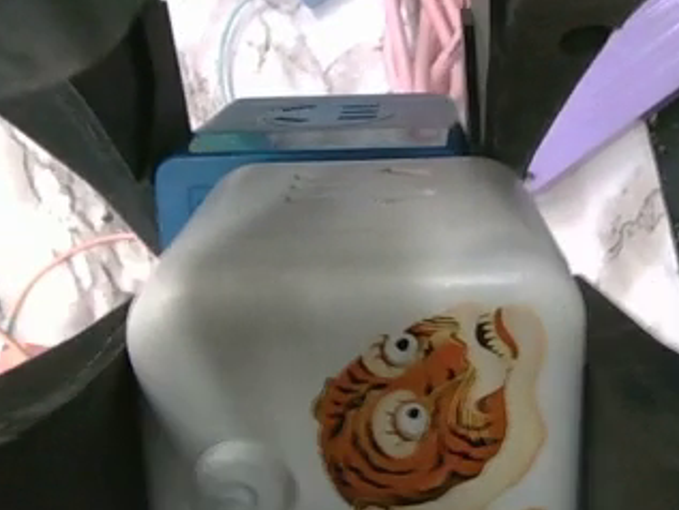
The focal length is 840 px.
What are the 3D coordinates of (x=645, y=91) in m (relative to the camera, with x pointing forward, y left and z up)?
(0.384, -0.146, 0.078)

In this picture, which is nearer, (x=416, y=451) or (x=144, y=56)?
(x=416, y=451)

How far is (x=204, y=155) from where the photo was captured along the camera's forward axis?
0.156 metres

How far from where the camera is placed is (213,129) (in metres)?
0.172

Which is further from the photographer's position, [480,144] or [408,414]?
[480,144]

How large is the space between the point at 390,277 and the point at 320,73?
0.373 metres

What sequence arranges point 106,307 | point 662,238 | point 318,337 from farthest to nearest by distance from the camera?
point 106,307 → point 662,238 → point 318,337

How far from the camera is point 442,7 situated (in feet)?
1.407

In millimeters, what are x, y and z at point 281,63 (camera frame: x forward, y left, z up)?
(465, 32, 107)

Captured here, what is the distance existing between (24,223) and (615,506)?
45.6 cm

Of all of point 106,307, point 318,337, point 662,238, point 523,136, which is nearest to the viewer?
point 318,337

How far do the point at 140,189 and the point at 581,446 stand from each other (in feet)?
0.294

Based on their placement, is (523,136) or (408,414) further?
(523,136)

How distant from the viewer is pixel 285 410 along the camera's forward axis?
0.103m

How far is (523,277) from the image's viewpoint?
9.8 cm

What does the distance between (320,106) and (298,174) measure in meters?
0.053

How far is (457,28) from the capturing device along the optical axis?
41.8 cm

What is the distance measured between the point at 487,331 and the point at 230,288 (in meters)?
0.031

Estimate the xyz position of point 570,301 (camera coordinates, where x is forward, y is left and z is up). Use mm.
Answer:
(99, -28, -6)

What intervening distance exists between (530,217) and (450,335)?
26mm

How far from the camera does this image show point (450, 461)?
0.104 metres

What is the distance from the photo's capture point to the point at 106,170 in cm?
15.1

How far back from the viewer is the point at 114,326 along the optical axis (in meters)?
0.119
